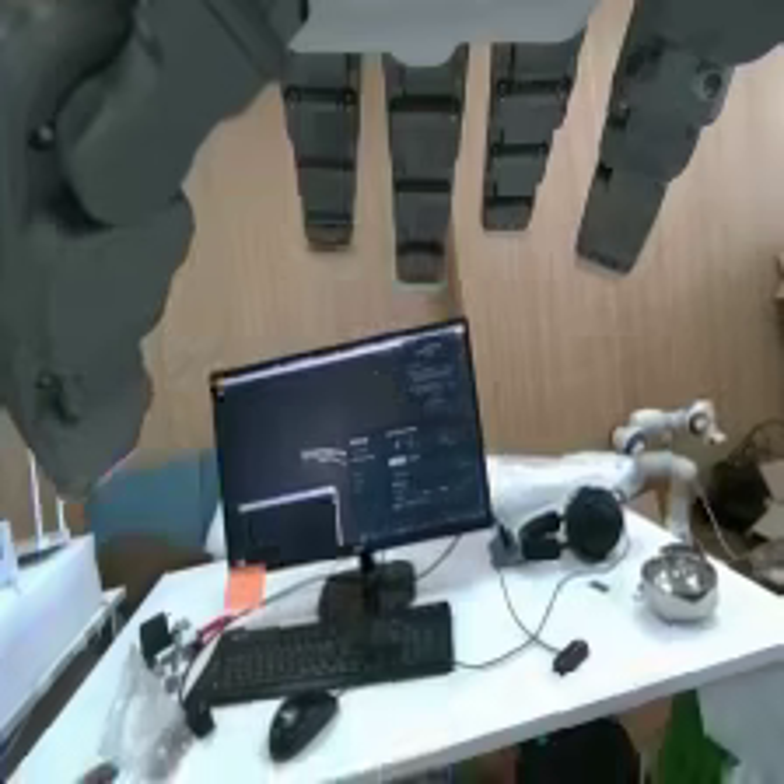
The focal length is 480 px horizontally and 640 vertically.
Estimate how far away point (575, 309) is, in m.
2.542
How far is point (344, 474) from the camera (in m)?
0.969
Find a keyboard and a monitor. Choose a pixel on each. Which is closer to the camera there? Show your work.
Keyboard: at (246, 666), depth: about 81.5 cm
Monitor: at (372, 446), depth: about 97.0 cm
Depths: 81.5 < 97.0
Closer to the camera: keyboard
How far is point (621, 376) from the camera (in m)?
2.608
